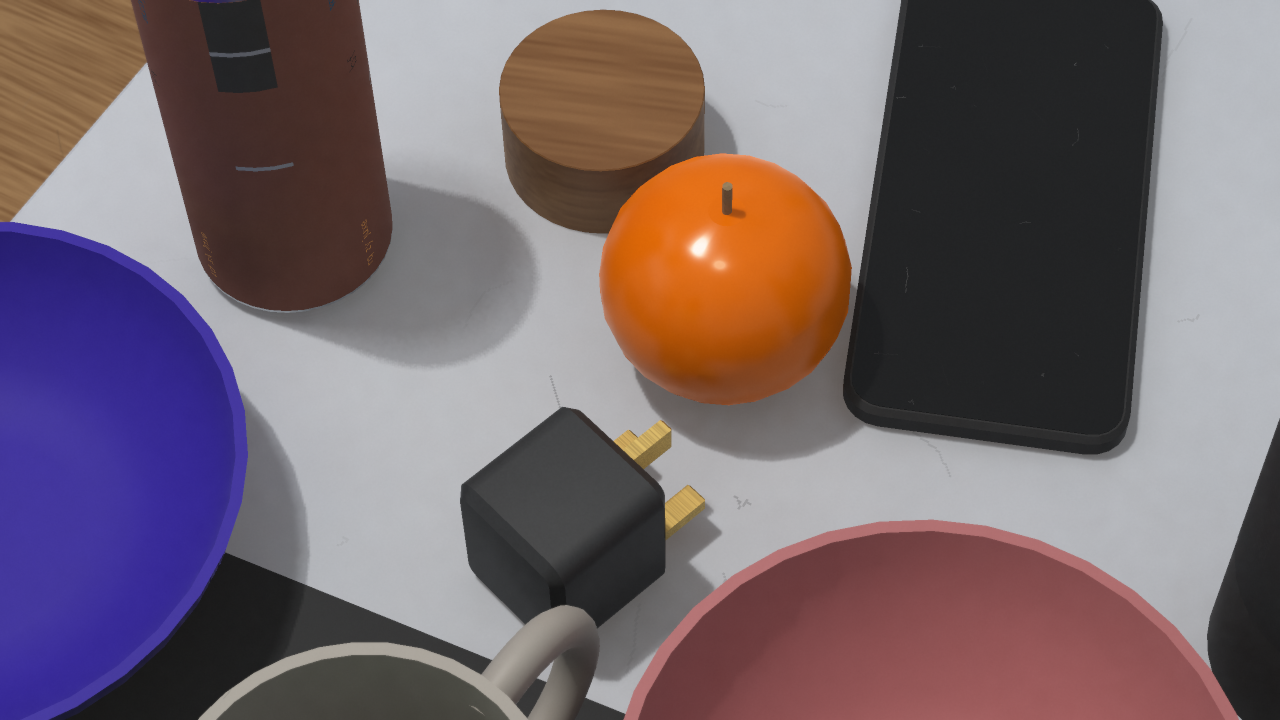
**Question:** How far from the cylinder @ (597,113) is the plug @ (572,518)?
**Answer:** around 132 mm

**Question:** How far from pixel (368,475) is pixel (1029,175)?
**Answer:** around 196 mm

**Question:** How far from pixel (1182,432) is pixel (1242,154)?
**Answer:** around 93 mm

**Question:** How far from pixel (770,575) is pixel (127,438)?
**Answer:** around 178 mm

